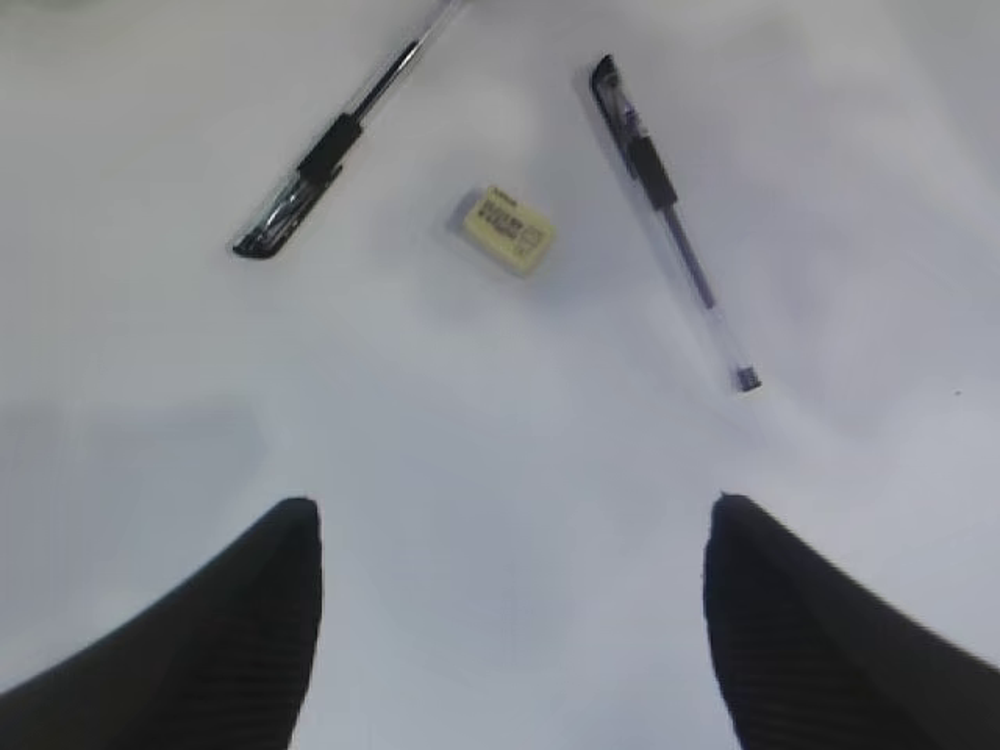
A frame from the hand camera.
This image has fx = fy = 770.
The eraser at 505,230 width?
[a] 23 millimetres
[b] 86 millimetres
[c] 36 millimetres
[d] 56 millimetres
[a]

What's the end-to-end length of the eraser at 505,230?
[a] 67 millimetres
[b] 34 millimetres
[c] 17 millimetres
[b]

